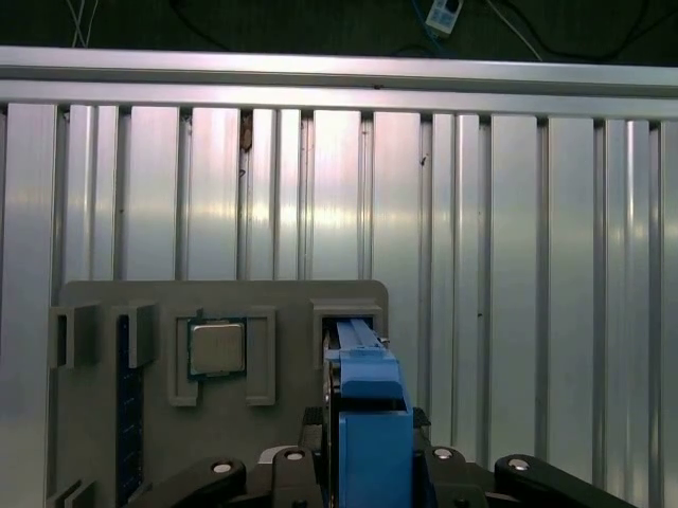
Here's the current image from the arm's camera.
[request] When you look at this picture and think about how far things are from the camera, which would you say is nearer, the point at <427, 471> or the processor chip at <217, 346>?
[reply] the point at <427, 471>
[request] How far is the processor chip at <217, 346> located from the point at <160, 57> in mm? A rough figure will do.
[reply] ~193 millimetres
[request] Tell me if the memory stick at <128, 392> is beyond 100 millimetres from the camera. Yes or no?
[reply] yes
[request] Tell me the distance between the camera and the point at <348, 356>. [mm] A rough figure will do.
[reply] ~138 millimetres
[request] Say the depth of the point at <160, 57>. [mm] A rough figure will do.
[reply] ~276 millimetres
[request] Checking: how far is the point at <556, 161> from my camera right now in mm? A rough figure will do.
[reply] ~284 millimetres
